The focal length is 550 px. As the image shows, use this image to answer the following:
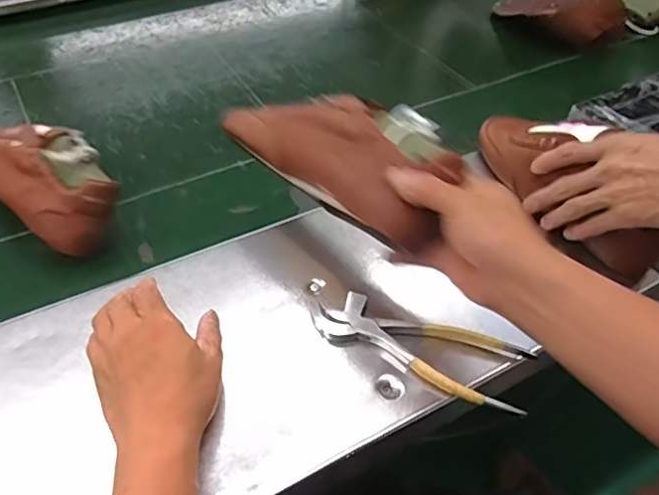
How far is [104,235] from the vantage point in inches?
22.18

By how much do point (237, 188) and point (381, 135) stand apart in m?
0.273

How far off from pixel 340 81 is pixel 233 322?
489mm

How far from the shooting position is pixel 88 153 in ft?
1.898

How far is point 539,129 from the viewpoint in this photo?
0.613 meters

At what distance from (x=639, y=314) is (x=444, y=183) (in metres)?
0.156

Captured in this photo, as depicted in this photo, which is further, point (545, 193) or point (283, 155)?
point (545, 193)

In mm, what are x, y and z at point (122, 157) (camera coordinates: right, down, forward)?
(-269, -117, 711)

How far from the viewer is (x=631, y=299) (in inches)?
14.62

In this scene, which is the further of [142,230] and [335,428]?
[142,230]

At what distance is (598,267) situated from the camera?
0.577 metres

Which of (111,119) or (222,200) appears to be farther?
(111,119)

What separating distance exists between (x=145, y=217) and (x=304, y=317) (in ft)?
0.852

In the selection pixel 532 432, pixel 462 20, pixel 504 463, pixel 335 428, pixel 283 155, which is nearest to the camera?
pixel 335 428

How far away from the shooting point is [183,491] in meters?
0.359

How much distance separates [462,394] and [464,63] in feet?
4.128

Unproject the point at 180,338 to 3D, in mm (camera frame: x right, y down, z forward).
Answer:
(-115, 70, 423)

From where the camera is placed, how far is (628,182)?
49.3 cm

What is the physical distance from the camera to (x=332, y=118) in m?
0.477

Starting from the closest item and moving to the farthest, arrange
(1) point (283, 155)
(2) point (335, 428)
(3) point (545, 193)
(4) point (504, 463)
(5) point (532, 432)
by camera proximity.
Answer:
(2) point (335, 428) → (1) point (283, 155) → (3) point (545, 193) → (4) point (504, 463) → (5) point (532, 432)

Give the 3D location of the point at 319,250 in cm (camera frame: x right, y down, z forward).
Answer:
(-1.2, 0.4, 62.7)

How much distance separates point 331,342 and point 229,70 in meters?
0.558

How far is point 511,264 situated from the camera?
387 millimetres
